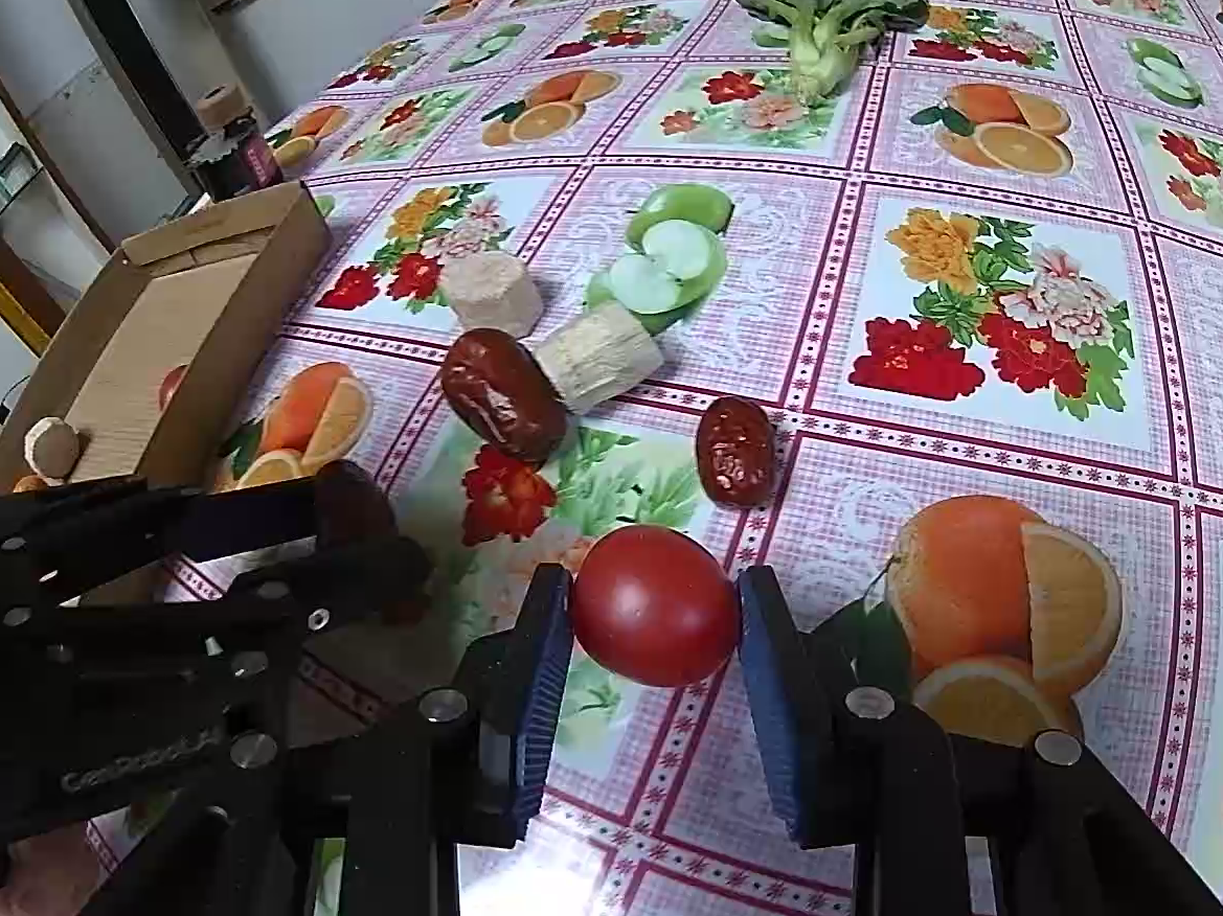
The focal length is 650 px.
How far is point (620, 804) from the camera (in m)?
0.132
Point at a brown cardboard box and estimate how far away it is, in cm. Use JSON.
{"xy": [200, 290], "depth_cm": 31.9}
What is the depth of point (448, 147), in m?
0.342
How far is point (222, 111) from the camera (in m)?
0.326
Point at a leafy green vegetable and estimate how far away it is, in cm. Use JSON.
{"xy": [821, 25], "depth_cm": 28.7}
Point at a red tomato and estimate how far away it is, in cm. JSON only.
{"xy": [653, 611], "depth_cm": 10.8}
